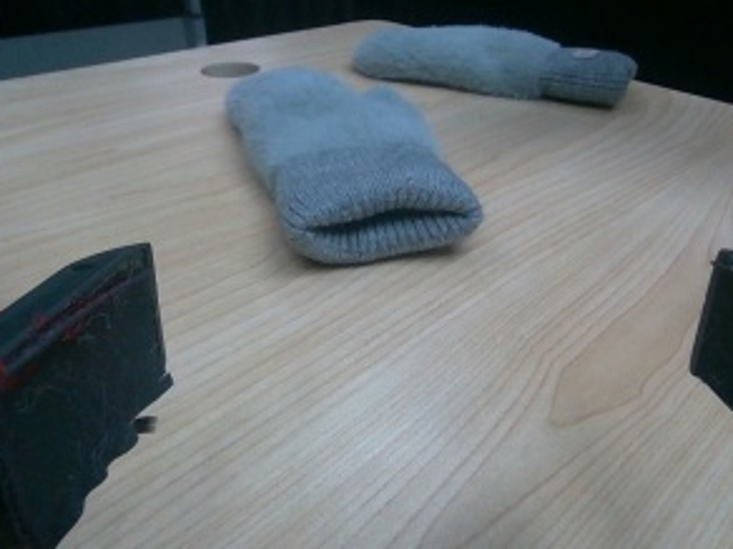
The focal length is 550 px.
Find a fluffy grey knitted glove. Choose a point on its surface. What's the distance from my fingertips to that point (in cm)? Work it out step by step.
Where the fingertips would meet: pixel (423, 284), depth: about 11.4 cm
Fluffy grey knitted glove: pixel (493, 61), depth: about 41.7 cm
Ahead = object depth - fingertip depth = 41.7 - 11.4 = 30.3 cm
Right of the fingertips: about 8.0 cm
Down from the fingertips: about -15.1 cm
Total distance = sqrt(ahead^2 + right^2 + down^2) = sqrt(30.3^2 + 8.0^2 + (-15.1)^2) = 34.8 cm
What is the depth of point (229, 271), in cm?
22.3
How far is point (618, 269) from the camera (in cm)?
23.1
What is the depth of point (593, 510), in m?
0.139
